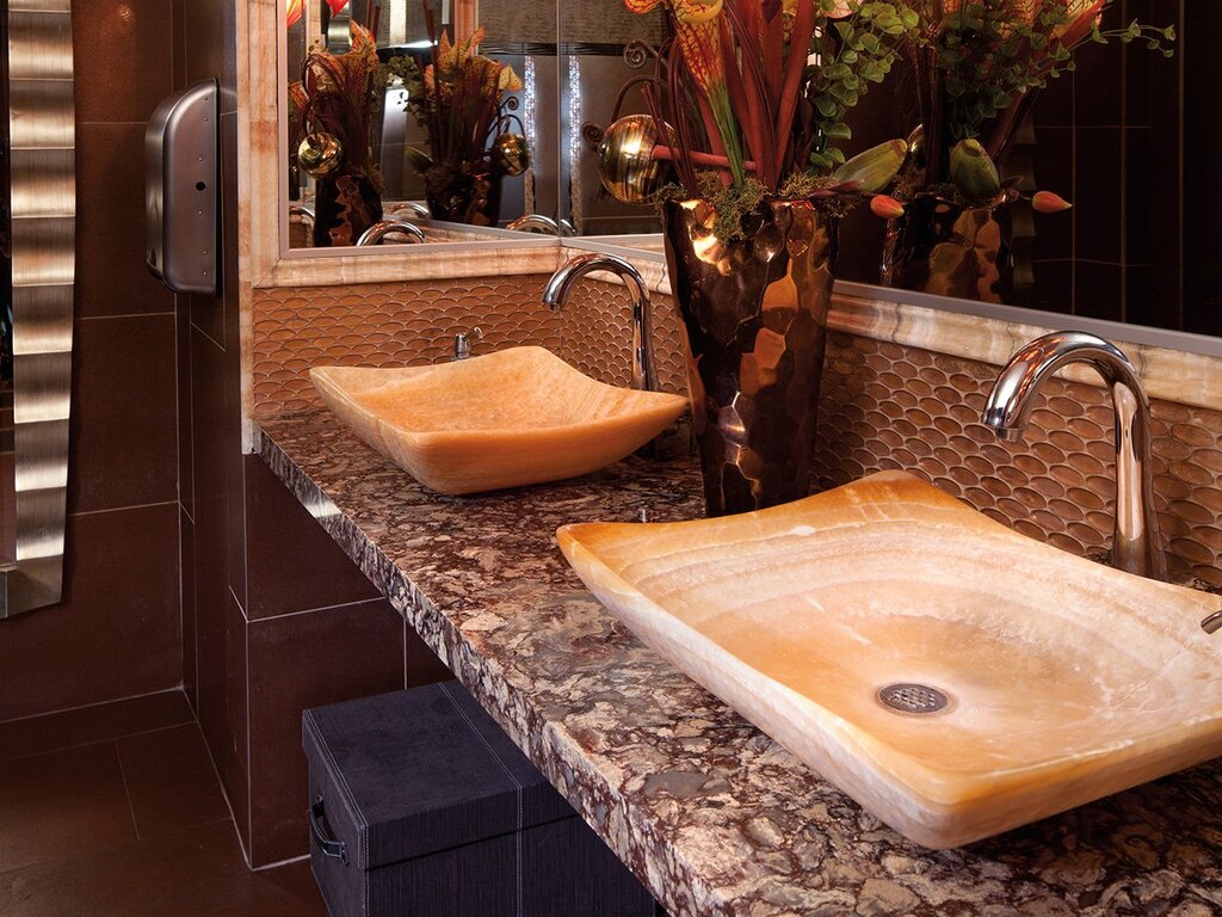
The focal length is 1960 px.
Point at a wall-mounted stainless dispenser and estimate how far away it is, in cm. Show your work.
Position in the image: (184, 190)
Endpoints: (184, 293), (186, 90)
Size in the image = sqrt((186 - 184)**2 + (293 - 90)**2) = 203 px
Physical size ~ 28.7 cm
Depth = focal length * physical size / size in the image = 1960 * 28.7 / 203 = 277.1 cm
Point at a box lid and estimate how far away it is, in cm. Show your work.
Position in the image: (421, 774)
Endpoints: (307, 752), (571, 808)
Size in the image = sqrt((571 - 307)**2 + (808 - 752)**2) = 270 px
Physical size ~ 33.8 cm
Depth = focal length * physical size / size in the image = 1960 * 33.8 / 270 = 245.4 cm
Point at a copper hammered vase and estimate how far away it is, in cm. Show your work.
Position in the image: (754, 344)
Endpoints: (752, 214), (757, 508)
Size in the image = sqrt((757 - 752)**2 + (508 - 214)**2) = 294 px
Physical size ~ 31.2 cm
Depth = focal length * physical size / size in the image = 1960 * 31.2 / 294 = 208.0 cm
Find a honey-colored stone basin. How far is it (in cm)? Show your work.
Position in the image: (497, 417)
Endpoints: (327, 406), (668, 424)
Size in the image = sqrt((668 - 327)**2 + (424 - 406)**2) = 341 px
Physical size ~ 41.7 cm
Depth = focal length * physical size / size in the image = 1960 * 41.7 / 341 = 239.7 cm
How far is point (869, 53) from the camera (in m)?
2.071
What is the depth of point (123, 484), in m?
3.289
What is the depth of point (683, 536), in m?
1.903
